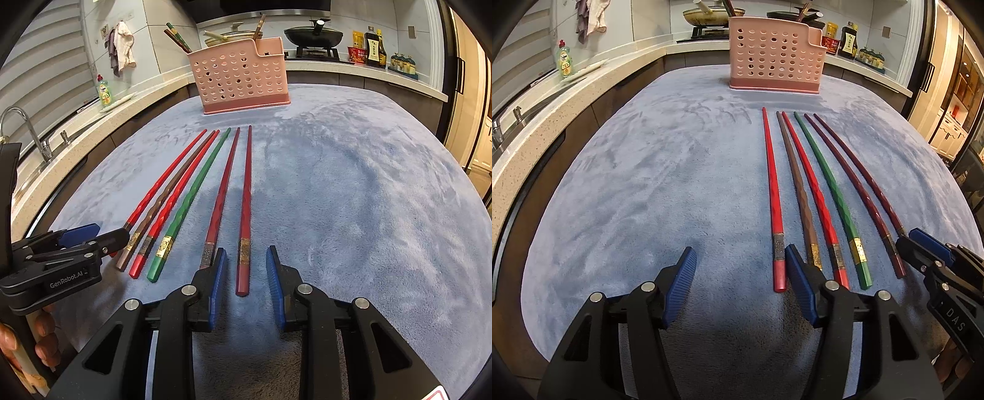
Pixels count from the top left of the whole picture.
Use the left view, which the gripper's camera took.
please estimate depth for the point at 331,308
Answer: Maybe 6.3cm.
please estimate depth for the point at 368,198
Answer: Maybe 13.9cm.
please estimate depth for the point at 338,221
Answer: Maybe 13.1cm.
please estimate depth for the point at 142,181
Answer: Maybe 22.5cm.
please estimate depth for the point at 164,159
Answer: Maybe 25.3cm.
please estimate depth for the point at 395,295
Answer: Maybe 8.2cm.
